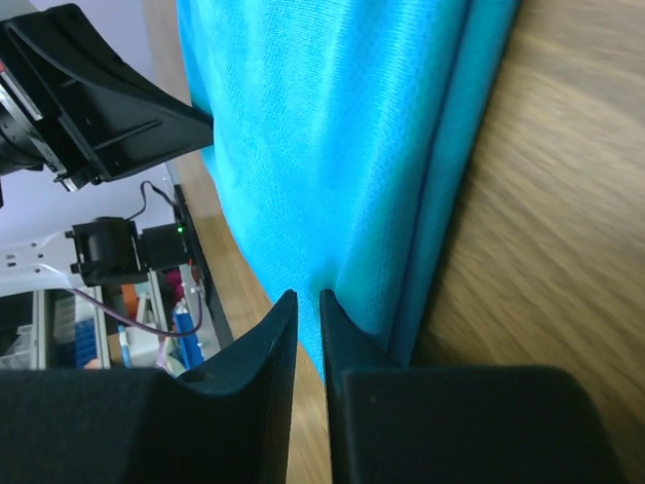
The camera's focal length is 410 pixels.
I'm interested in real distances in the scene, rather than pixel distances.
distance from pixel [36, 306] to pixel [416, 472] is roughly 261.4 centimetres
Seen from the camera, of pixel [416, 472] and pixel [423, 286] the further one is pixel [423, 286].
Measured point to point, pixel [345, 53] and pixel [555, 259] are 6.3 centimetres apart.
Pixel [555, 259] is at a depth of 6.5 centimetres.
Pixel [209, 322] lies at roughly 58.8 centimetres from the camera.
